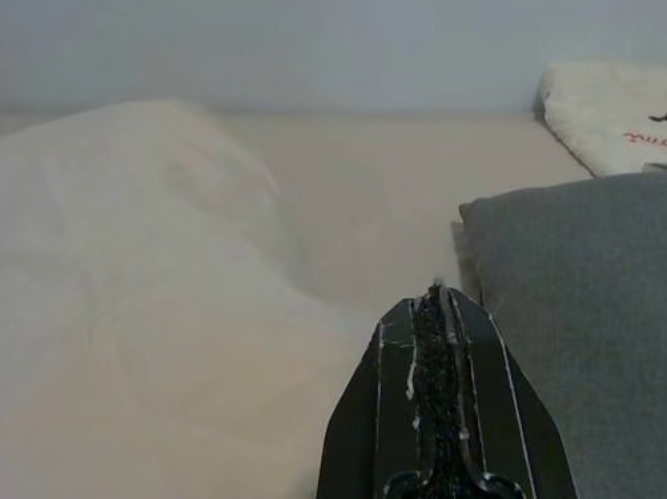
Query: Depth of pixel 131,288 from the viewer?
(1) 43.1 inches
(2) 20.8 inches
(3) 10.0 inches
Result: (3) 10.0 inches
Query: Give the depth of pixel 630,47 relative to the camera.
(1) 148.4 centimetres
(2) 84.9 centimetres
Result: (2) 84.9 centimetres
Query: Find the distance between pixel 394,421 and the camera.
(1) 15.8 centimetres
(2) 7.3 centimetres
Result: (2) 7.3 centimetres
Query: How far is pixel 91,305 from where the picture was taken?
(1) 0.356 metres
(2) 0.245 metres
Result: (2) 0.245 metres
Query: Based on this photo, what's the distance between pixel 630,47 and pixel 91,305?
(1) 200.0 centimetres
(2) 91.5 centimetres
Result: (2) 91.5 centimetres
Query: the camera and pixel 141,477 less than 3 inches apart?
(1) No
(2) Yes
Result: (1) No
